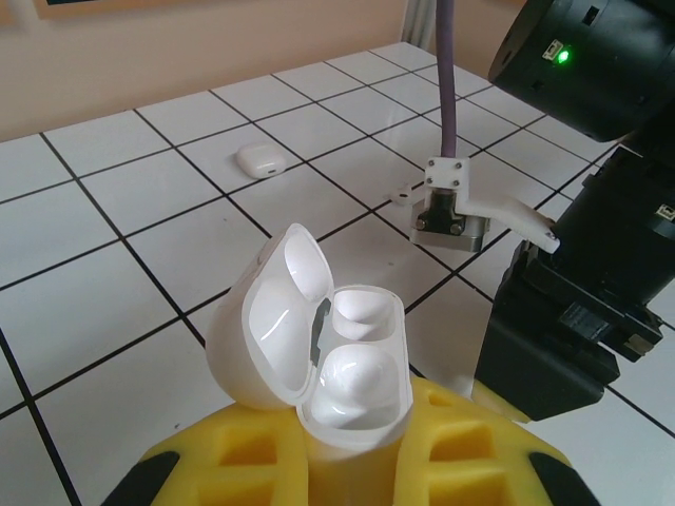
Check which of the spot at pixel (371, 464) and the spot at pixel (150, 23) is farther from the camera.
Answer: The spot at pixel (150, 23)
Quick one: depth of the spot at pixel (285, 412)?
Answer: About 2.8 in
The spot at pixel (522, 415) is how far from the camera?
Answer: About 8.3 in
